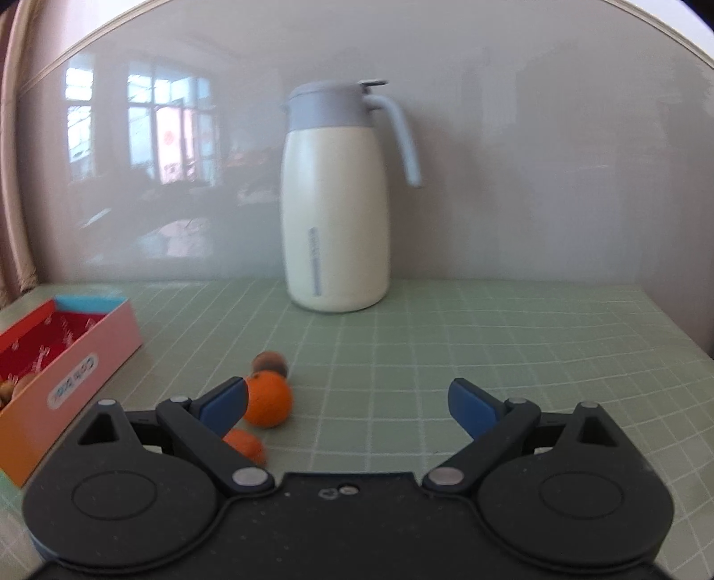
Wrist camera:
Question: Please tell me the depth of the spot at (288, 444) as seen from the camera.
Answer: The spot at (288, 444) sits about 212 mm away.

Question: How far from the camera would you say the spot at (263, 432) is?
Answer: Its depth is about 221 mm.

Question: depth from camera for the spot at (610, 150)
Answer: About 364 mm.

